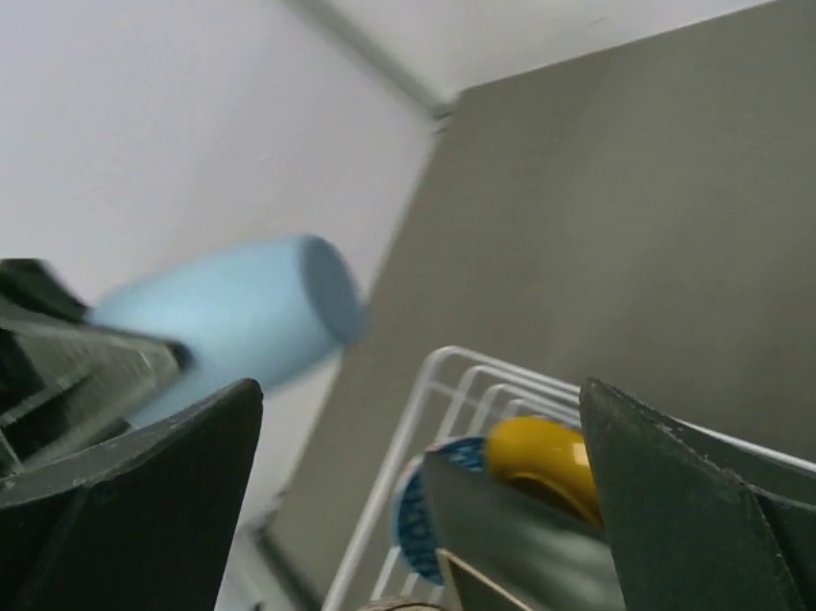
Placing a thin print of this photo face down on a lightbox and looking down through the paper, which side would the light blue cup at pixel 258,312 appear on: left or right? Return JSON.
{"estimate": "right"}
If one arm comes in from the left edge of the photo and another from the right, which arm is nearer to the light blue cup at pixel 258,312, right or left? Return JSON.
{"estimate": "left"}
